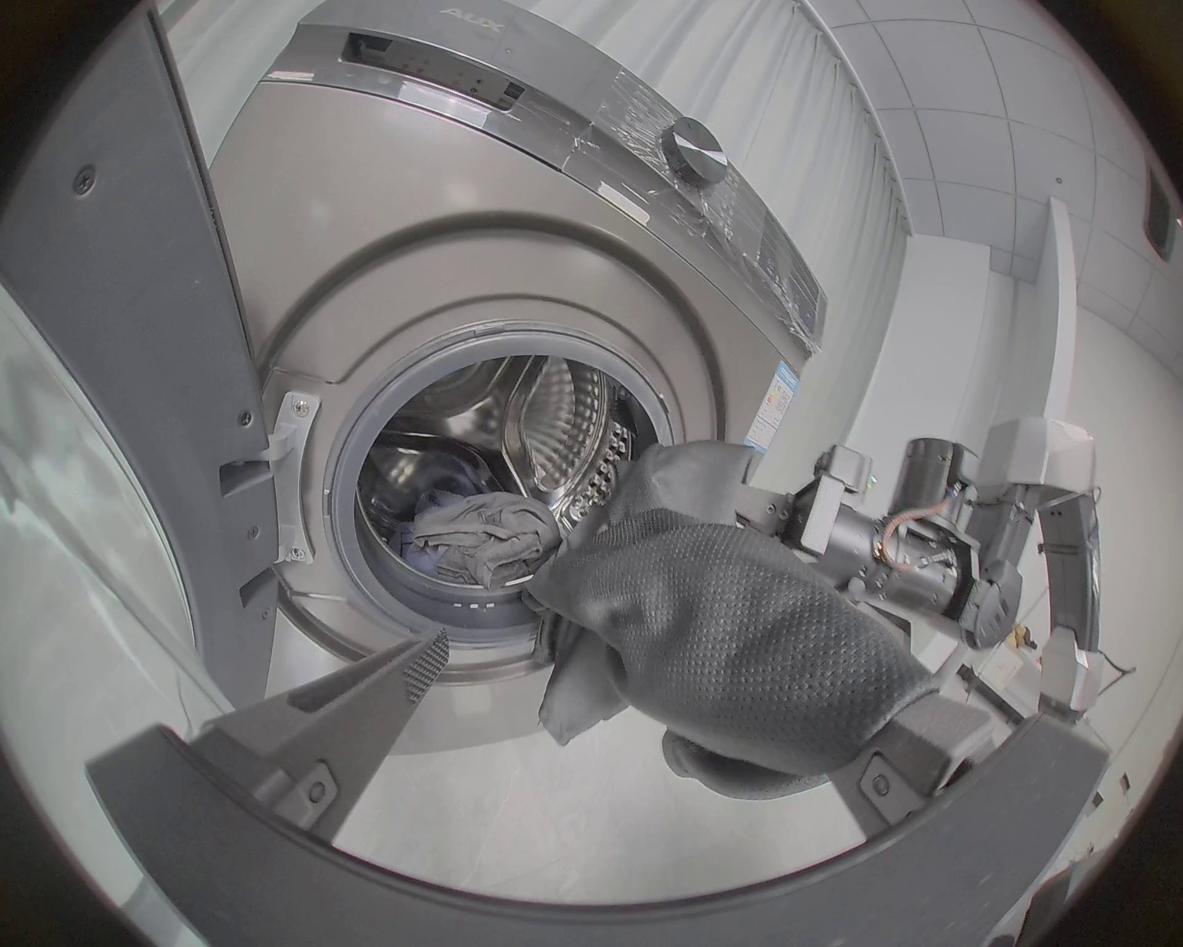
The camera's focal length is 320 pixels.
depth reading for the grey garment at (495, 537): 40.5 cm
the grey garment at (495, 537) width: 16.1 cm
